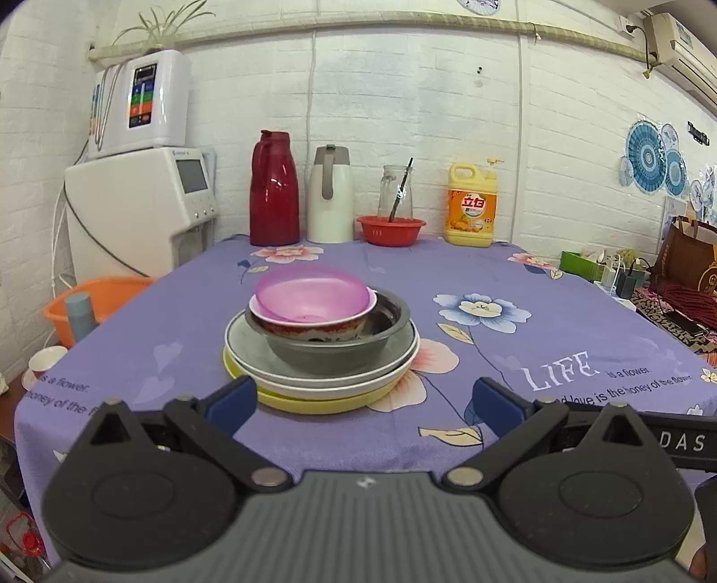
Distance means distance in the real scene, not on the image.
How far is point (x=567, y=471) located from point (x=439, y=135)? -> 102.4cm
Find the real distance, not the image one, between point (x=263, y=186) and point (x=401, y=211). -> 36.5cm
What's the range from the camera to point (x=401, y=211)? -> 86.6cm
Do you think point (x=263, y=186) or point (x=567, y=471) is closer to the camera? -> Point (x=567, y=471)
How much further from the lens than point (x=437, y=259) is point (x=522, y=181)? -> 23.4cm
